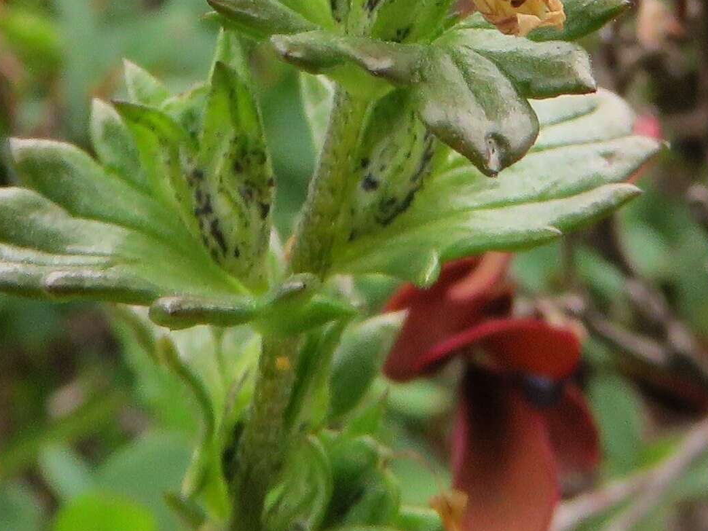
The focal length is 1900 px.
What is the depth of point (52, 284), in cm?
7.3
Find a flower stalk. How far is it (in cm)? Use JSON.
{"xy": [344, 20], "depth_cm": 7.9}
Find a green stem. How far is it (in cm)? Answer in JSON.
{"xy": [320, 196], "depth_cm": 8.1}
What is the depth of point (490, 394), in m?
0.096
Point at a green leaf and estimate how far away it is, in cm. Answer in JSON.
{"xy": [514, 196], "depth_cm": 8.0}
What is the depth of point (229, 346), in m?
0.088
